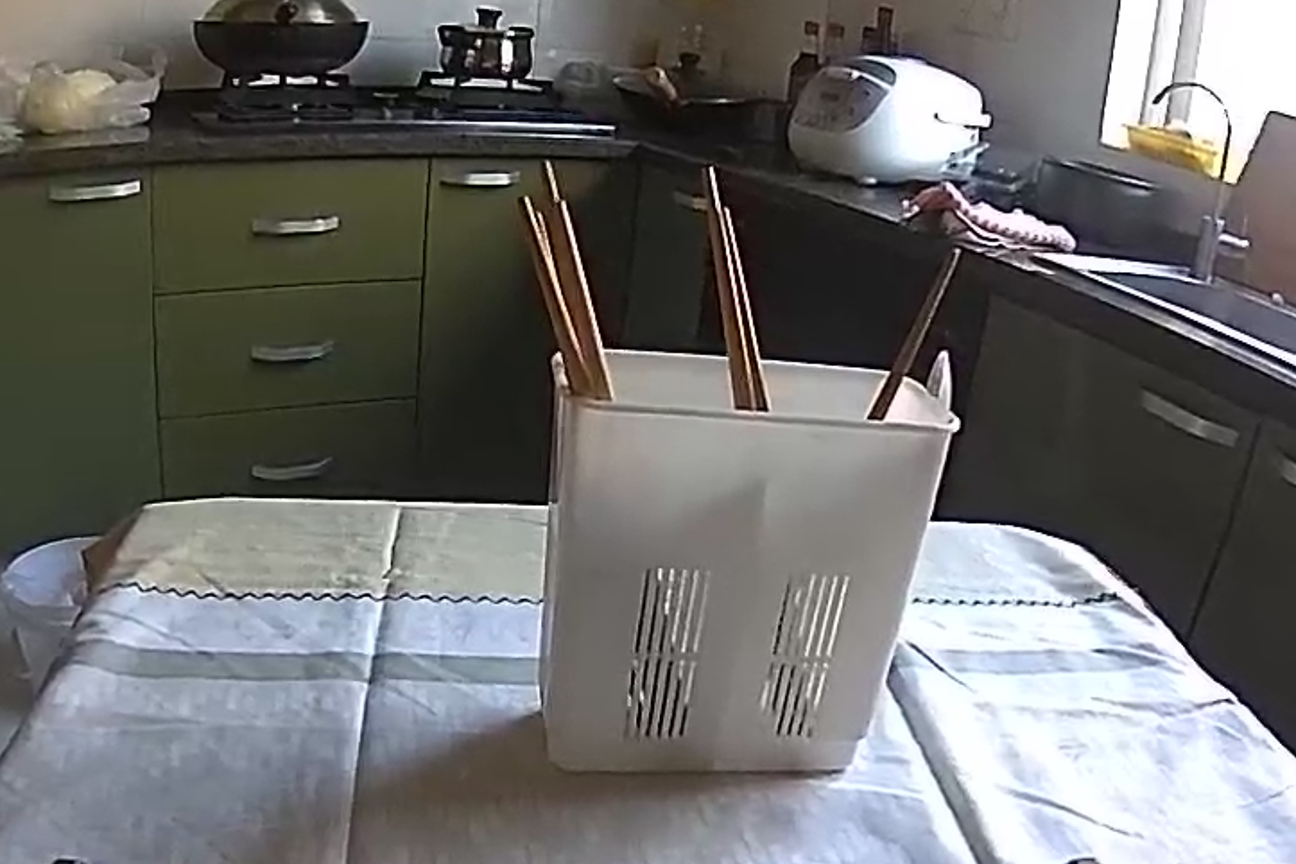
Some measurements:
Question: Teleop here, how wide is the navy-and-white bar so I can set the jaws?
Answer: not in view

Question: Can you see the white holder? Answer yes or no.
Answer: yes

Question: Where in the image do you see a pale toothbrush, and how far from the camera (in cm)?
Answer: can't see any pale toothbrush

